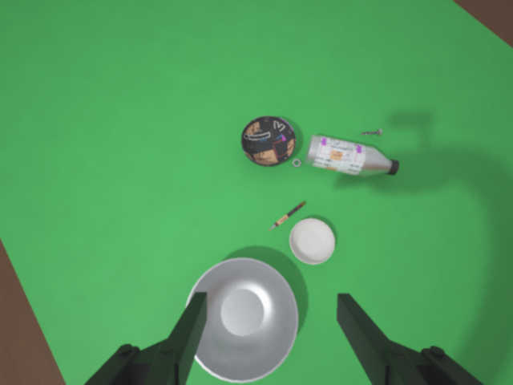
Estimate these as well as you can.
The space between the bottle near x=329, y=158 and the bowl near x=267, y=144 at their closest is 2.7 centimeters.
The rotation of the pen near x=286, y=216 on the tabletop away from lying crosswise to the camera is 38°.
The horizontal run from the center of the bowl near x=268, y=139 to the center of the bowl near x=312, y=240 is 20.5 centimeters.
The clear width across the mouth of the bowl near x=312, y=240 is 7.8 centimeters.
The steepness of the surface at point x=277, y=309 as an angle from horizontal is 41°.
